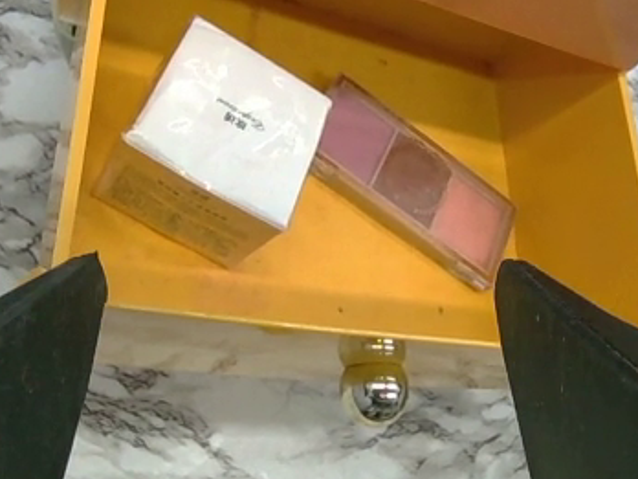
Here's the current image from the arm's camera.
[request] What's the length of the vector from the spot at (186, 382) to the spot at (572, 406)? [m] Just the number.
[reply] 0.267
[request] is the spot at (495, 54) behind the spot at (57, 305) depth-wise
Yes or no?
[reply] Yes
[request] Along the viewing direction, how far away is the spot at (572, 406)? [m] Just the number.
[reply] 0.105
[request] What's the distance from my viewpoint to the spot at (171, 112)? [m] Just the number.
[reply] 0.220
